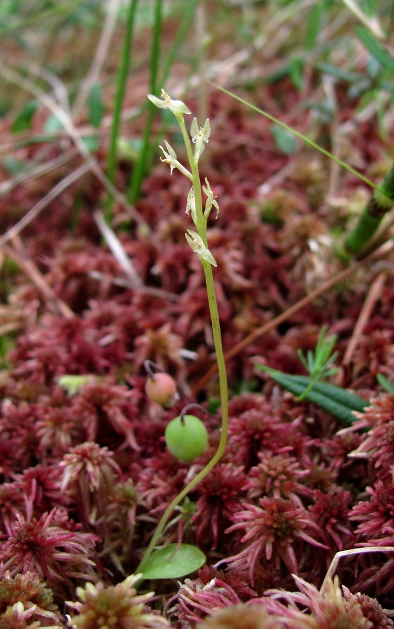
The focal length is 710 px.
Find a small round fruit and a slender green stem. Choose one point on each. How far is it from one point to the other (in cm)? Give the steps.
Small round fruit: pixel (186, 438), depth ≈ 14.5 cm
Slender green stem: pixel (217, 348), depth ≈ 13.3 cm
Gap across the image ≈ 2.0 cm
Depth gap = 14.5 − 13.3 = 1.2 cm
Total distance = √(gap across the image² + depth gap²) = √(2.0² + 1.2²) = 2.3 cm
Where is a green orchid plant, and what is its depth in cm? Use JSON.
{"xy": [208, 260], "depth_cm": 12.4}
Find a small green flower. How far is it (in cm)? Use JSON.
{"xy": [169, 104], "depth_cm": 12.2}
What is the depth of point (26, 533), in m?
0.136
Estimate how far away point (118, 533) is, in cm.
15.5
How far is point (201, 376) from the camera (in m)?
0.195
